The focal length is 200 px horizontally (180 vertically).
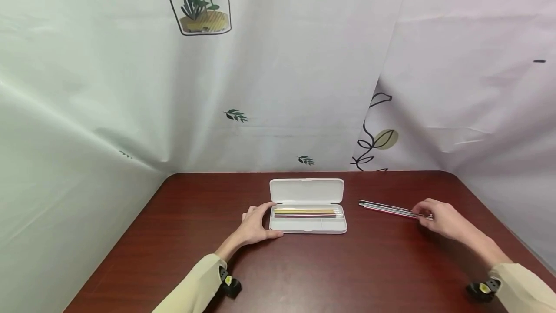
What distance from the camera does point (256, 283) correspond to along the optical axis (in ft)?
1.406

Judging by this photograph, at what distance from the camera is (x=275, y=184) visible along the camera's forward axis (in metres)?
0.560

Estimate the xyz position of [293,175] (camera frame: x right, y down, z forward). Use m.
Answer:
(0.042, 0.076, 0.757)

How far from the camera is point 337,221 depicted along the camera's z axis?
53.7cm

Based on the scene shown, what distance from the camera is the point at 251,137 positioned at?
607 millimetres

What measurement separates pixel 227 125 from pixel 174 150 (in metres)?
0.210

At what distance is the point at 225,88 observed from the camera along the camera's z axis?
49.9 cm

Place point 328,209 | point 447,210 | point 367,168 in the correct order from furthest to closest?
point 367,168 > point 328,209 > point 447,210

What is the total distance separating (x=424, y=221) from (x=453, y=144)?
250mm

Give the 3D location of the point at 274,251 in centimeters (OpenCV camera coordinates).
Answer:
(-2.0, 25.6, 48.7)

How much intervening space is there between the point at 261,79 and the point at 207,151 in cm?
32.3

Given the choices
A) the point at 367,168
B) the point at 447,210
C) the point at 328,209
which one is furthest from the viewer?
the point at 367,168

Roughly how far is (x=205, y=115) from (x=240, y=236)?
0.363 m

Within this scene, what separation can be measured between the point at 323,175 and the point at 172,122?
0.523 meters

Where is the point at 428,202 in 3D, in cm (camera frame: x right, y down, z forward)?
(35.5, 12.3, 48.3)

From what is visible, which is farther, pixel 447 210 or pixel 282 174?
pixel 282 174

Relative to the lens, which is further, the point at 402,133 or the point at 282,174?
the point at 282,174

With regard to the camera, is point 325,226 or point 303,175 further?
point 303,175

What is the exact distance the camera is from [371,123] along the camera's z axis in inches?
22.61

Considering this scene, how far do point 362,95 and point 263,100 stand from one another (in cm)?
25.0

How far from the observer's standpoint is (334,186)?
0.552 metres

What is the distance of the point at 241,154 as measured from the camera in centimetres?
66.3

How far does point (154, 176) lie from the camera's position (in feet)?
2.124
